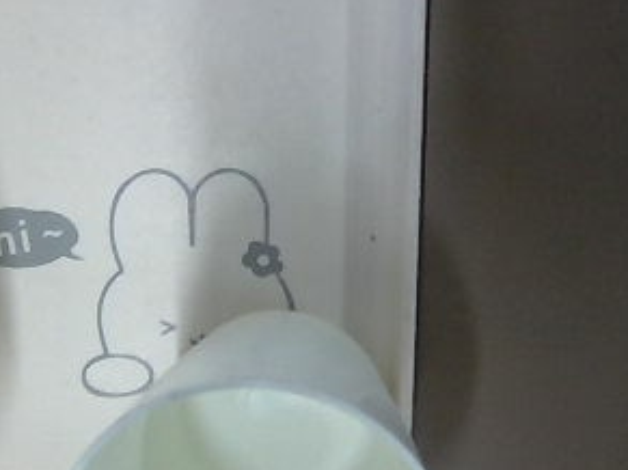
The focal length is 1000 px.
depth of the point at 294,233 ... 0.262 m
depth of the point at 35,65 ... 0.256 m
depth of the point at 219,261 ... 0.265 m
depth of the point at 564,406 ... 0.271 m
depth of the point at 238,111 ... 0.256 m
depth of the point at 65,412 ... 0.275 m
